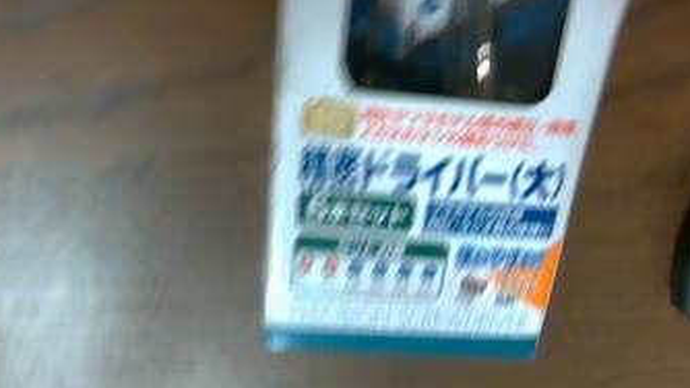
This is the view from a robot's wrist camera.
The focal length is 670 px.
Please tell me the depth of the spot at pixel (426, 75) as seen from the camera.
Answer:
6.4in
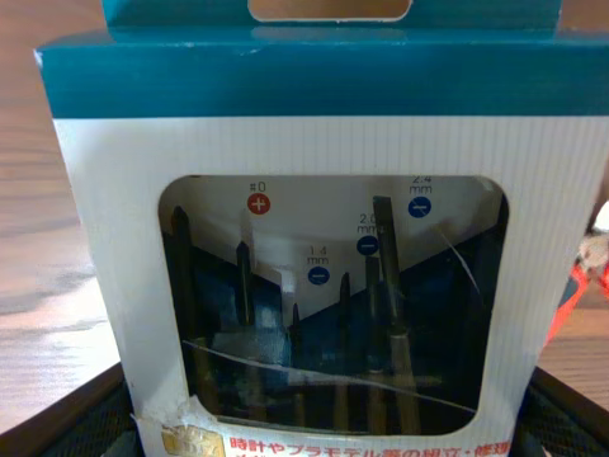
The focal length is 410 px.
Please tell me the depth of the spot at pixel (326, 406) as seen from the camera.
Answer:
2.9in
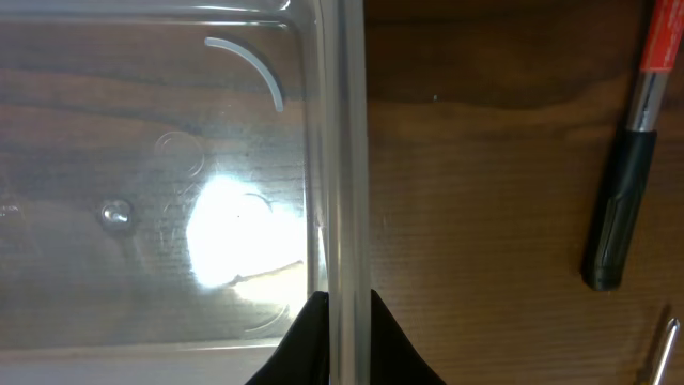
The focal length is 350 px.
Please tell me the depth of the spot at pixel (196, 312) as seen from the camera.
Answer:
7.0in
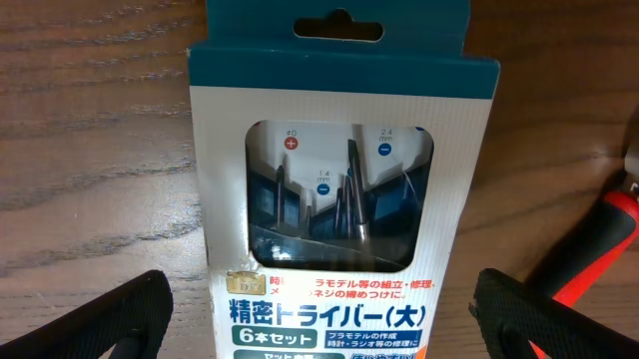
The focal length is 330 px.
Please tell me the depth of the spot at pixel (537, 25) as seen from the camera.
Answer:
3.8in
